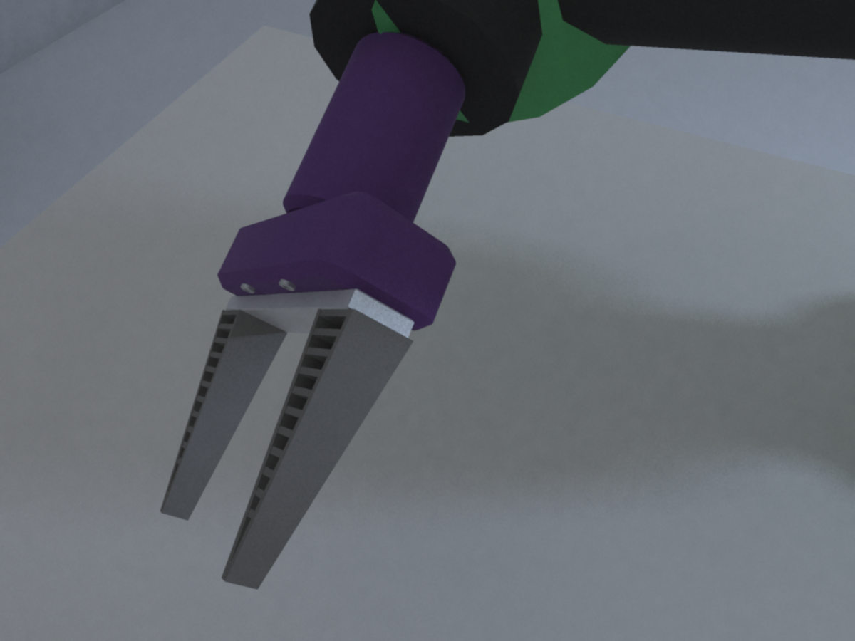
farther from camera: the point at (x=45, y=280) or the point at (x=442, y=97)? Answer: The farther one is the point at (x=45, y=280).
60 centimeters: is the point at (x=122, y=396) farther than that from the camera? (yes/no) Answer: no
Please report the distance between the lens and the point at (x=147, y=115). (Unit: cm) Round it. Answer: It's 171 centimeters away.
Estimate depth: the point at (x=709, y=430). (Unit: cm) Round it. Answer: Estimated at 35 centimeters.
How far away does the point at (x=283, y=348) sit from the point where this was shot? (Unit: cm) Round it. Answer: Depth: 39 centimeters.
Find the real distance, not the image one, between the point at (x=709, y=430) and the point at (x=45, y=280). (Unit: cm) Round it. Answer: approx 42 centimeters
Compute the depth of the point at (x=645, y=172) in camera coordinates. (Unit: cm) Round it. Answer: Depth: 48 centimeters.
